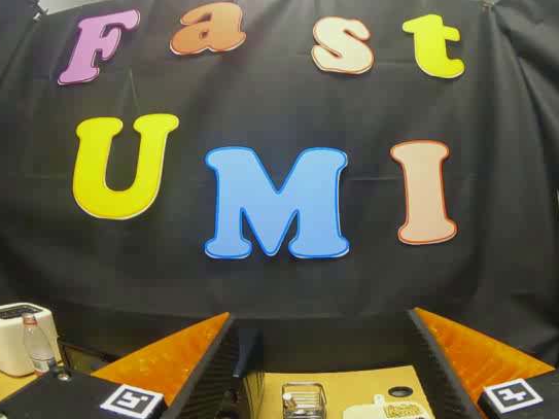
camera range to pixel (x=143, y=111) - 822 millimeters.
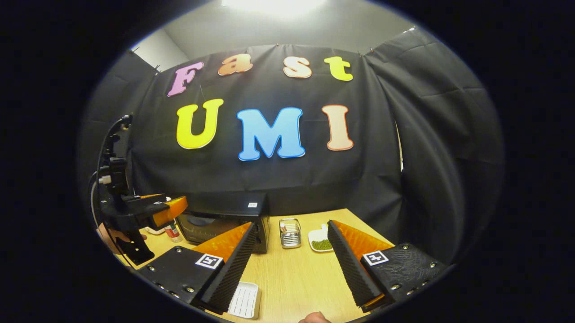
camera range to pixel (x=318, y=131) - 722 millimeters.
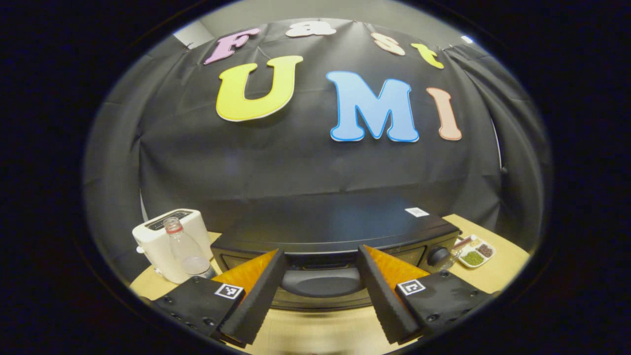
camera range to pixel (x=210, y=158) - 467 millimeters.
